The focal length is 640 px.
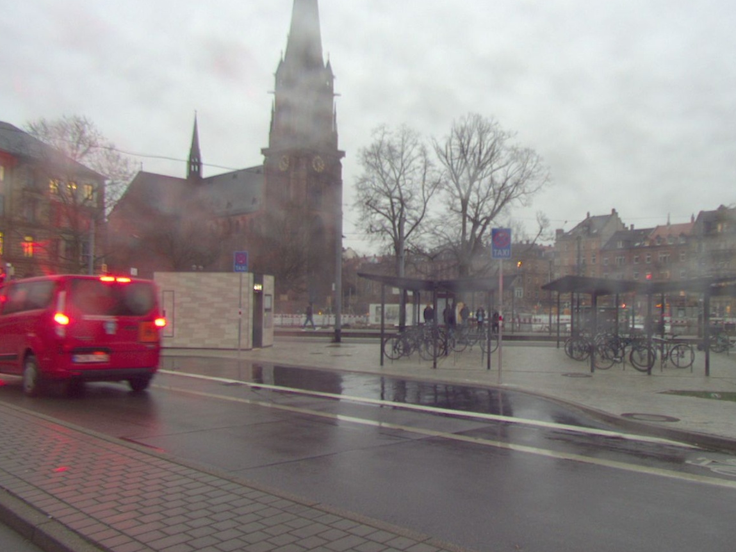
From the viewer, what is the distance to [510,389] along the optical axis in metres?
12.5

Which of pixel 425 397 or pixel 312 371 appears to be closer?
pixel 312 371

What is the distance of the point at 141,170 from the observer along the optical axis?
7043cm

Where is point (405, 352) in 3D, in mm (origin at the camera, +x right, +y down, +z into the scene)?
(1204, 2314, 19848)

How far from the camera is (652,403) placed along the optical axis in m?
10.7

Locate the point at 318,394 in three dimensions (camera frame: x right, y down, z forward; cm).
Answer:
(-89, 215, 1195)

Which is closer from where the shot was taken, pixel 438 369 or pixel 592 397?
pixel 592 397

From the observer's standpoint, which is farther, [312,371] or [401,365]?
[401,365]

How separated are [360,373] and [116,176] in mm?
59154

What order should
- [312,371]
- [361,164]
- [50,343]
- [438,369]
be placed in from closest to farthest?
[50,343] < [312,371] < [438,369] < [361,164]

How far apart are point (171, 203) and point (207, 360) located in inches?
2458

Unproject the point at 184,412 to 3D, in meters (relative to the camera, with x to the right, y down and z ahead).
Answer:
(-6.55, 4.81, 23.58)

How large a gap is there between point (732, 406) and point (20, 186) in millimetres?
88541

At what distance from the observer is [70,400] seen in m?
10.2

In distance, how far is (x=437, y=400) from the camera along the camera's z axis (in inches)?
685

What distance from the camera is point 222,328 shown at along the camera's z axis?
936 inches

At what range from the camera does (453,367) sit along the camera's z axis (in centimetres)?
1809

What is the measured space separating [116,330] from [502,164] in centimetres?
5631

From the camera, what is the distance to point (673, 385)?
14419 mm

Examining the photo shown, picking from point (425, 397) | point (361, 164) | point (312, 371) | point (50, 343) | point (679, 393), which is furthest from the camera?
point (361, 164)

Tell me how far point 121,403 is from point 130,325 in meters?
1.19

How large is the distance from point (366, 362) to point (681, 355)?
9.32 meters

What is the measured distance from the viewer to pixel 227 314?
23.7m
